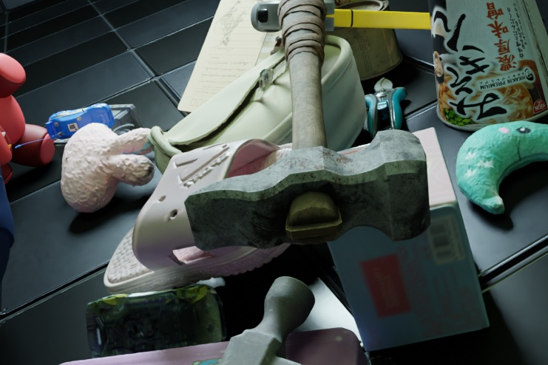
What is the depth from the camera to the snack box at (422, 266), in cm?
42.7
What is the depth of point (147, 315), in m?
0.446
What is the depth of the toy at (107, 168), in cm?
71.9
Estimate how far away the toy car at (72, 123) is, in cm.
76.1
